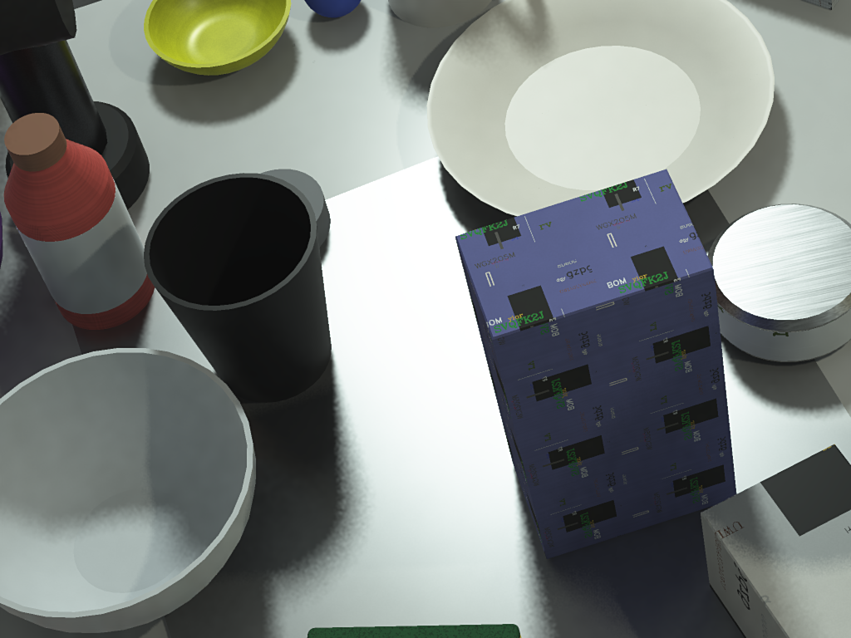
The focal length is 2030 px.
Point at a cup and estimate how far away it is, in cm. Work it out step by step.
Pixel: (242, 262)
Edges: (191, 188), (324, 372)
Apparent span = √((324 − 191)² + (372 − 188)²) = 227 px
True span ≈ 12.3 cm
Distance = focal length × true span ÷ apparent span = 2030 × 12.3 ÷ 227 = 110.0 cm
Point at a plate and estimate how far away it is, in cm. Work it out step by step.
Pixel: (598, 98)
Edges: (427, 107), (770, 107)
Apparent span = 770 − 427 = 343 px
True span ≈ 19.7 cm
Distance = focal length × true span ÷ apparent span = 2030 × 19.7 ÷ 343 = 116.6 cm
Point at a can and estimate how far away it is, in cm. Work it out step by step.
Pixel: (784, 282)
Edges: (779, 204), (779, 361)
Apparent span = 361 − 204 = 157 px
True span ≈ 8.7 cm
Distance = focal length × true span ÷ apparent span = 2030 × 8.7 ÷ 157 = 112.5 cm
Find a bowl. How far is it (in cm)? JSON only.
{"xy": [119, 488], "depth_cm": 108.0}
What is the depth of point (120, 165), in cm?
118.8
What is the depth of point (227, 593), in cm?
103.4
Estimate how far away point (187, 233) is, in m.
1.080
